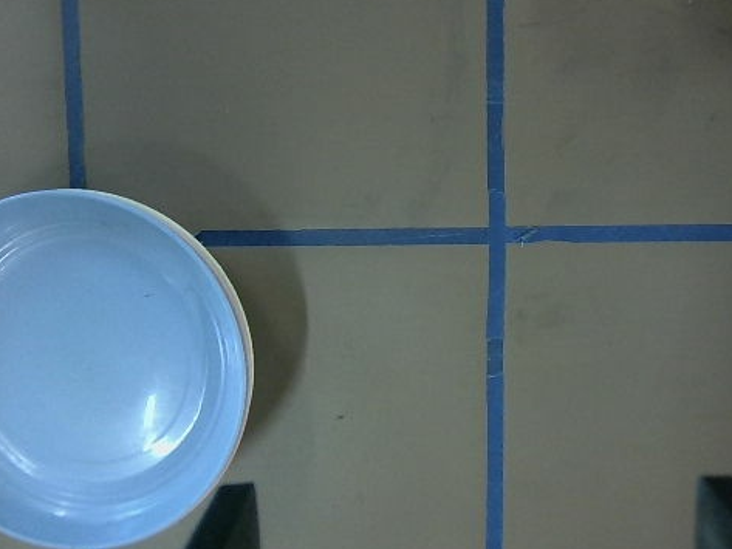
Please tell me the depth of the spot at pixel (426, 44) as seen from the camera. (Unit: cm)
Its depth is about 40.6 centimetres.

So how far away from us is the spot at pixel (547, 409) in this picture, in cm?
Roughly 42.9 centimetres from the viewpoint.

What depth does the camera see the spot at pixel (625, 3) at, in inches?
Its depth is about 15.5 inches.

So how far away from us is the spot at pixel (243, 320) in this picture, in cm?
Maybe 40.7 centimetres.

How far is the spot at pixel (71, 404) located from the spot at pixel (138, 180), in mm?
Best guess: 141 millimetres.

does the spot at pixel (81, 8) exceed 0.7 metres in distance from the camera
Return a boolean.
false

